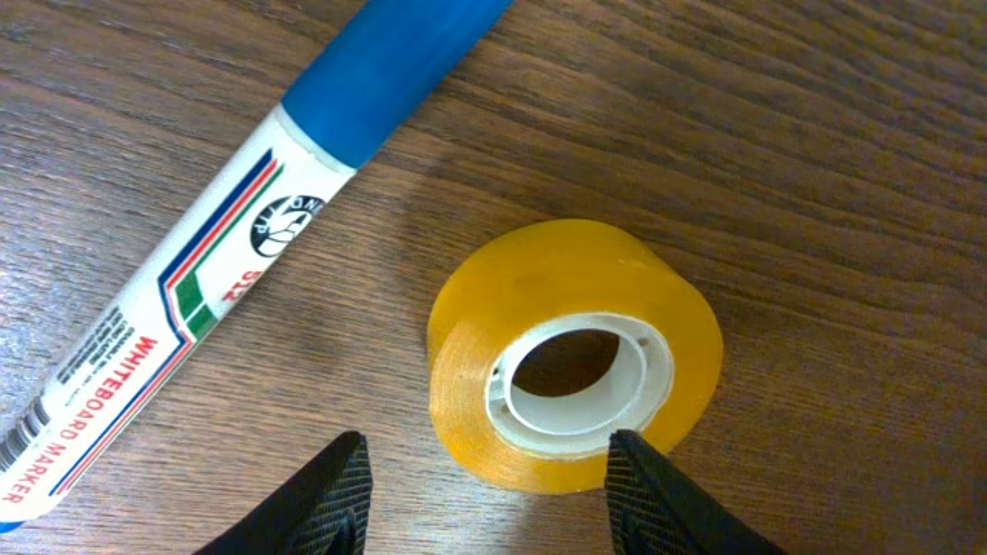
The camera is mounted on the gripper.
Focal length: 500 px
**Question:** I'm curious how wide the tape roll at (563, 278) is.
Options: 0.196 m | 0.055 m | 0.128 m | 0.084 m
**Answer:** 0.055 m

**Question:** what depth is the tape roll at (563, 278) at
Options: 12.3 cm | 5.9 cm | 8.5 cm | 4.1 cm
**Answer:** 8.5 cm

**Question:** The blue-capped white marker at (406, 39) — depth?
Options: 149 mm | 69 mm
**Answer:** 69 mm

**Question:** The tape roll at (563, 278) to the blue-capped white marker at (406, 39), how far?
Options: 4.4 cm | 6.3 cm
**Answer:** 4.4 cm

